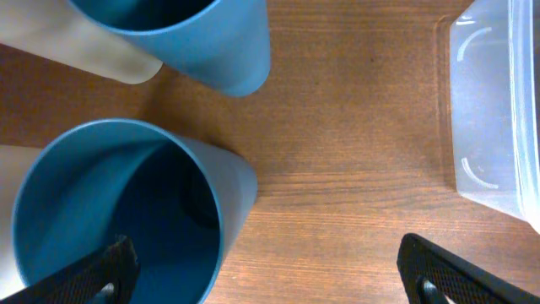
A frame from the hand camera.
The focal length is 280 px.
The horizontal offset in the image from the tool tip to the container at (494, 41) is 5.8 inches to the right.
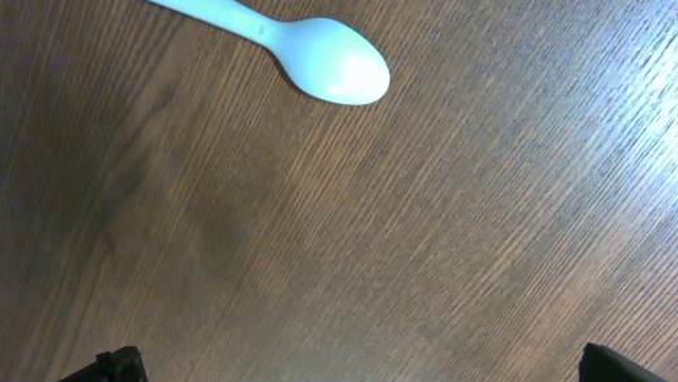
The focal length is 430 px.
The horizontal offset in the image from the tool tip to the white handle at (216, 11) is 2.5 inches to the left.
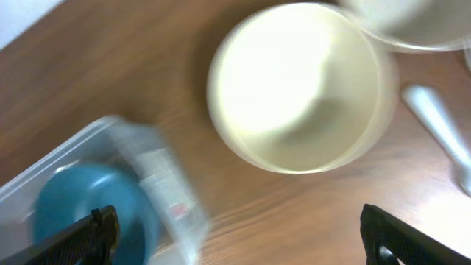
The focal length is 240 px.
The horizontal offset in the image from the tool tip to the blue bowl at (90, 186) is 8.0 inches to the left.
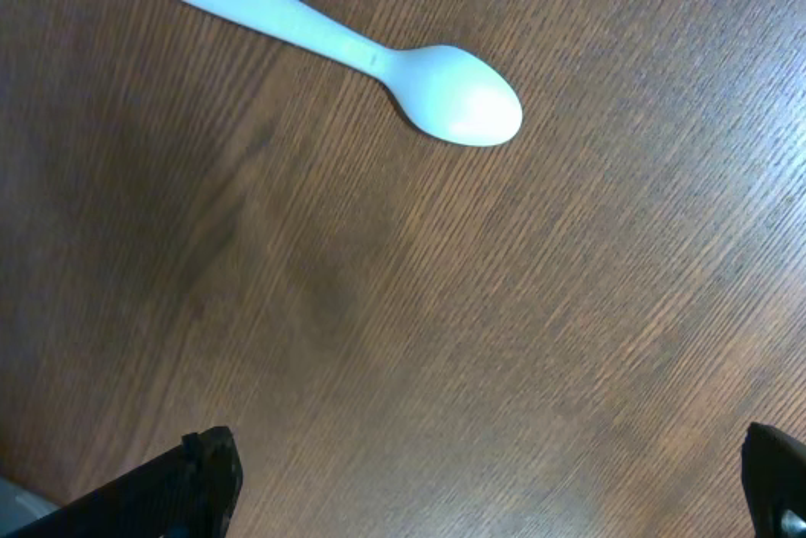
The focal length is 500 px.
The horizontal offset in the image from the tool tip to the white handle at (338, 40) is 2.2 inches to the left.
